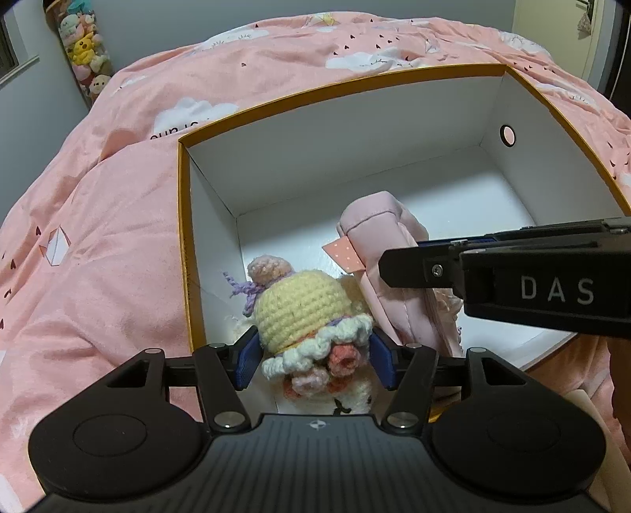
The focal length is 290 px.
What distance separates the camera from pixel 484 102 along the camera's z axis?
0.725 feet

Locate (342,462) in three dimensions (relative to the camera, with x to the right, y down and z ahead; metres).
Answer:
(0.005, 0.039, 0.047)

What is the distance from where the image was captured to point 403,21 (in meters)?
0.754

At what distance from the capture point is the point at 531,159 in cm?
21.3

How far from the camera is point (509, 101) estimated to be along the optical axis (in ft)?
0.669

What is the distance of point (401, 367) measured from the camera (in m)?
0.098

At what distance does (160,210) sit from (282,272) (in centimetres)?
15.2

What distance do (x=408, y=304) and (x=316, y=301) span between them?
4.4 centimetres

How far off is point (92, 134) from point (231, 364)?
49.8 cm

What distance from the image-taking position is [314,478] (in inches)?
1.70

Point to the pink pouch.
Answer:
[371, 231]

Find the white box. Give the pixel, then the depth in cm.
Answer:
(316, 158), 24.8 cm

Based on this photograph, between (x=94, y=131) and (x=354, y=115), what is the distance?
0.439m

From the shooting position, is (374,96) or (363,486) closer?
(363,486)

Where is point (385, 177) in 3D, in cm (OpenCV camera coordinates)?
(7.0, -8.7, 28.5)

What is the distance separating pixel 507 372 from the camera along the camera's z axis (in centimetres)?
7.3

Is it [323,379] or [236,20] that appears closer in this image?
[323,379]

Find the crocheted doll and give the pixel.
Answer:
(306, 316)

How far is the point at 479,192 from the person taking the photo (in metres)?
0.263

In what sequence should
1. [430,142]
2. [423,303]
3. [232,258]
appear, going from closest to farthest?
[423,303]
[232,258]
[430,142]
